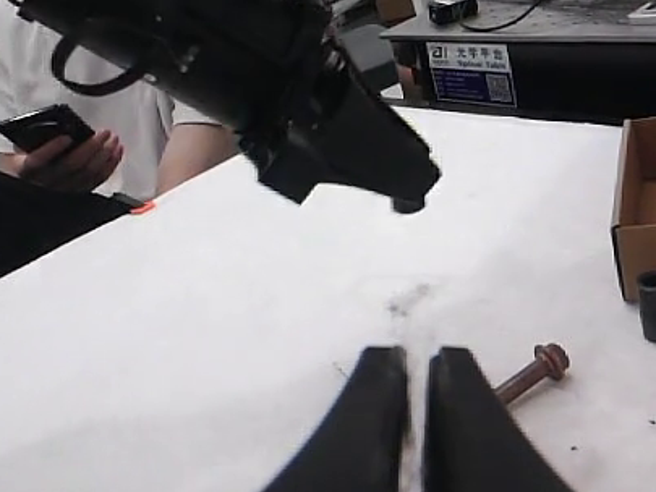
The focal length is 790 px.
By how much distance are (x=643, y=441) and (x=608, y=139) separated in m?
0.343

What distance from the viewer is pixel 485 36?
0.789 m

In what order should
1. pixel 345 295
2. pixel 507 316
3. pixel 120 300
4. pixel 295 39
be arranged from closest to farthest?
1. pixel 295 39
2. pixel 507 316
3. pixel 345 295
4. pixel 120 300

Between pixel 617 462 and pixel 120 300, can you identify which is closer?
pixel 617 462

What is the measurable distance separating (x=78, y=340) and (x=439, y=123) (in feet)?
1.269

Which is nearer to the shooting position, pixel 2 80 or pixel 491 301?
pixel 491 301

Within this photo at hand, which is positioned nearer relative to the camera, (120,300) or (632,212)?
(632,212)

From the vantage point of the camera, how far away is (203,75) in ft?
1.064

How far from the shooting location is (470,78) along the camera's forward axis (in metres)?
0.835

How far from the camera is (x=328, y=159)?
34.3 cm

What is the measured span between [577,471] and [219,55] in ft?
0.761

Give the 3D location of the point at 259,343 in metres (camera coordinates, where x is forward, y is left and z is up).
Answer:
(0.513, 0.043, -0.062)

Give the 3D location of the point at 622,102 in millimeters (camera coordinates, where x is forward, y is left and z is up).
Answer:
(700, -273, 132)

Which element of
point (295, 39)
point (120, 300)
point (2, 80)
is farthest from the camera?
point (2, 80)

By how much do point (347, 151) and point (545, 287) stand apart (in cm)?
18.7

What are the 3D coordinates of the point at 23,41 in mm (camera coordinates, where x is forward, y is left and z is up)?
(1109, 410, 279)

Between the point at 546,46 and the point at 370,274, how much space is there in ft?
1.106

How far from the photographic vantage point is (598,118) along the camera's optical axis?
724 millimetres

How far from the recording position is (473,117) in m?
0.756

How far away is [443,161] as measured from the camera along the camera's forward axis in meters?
0.686

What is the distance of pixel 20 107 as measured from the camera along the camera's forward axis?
114.7 centimetres

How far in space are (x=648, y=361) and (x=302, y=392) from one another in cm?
18.8

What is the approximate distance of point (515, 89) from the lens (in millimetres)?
792
